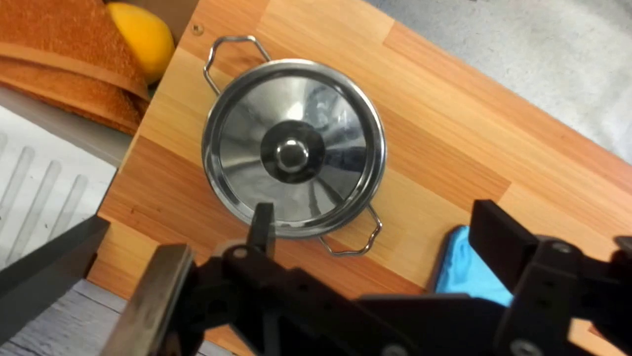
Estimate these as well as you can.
As far as I can tell, point (380, 141) is 199 mm from the camera.
Measured from the camera, point (233, 129) is 205 mm away.
Measured in 3D, the distance from point (361, 68) to the shiny metal lid at (292, 155) is 71 mm.
The straight-line distance between point (429, 254) and point (380, 141) is 101 mm.
The camera sees the shiny metal lid at (292, 155) at a depth of 210 mm.
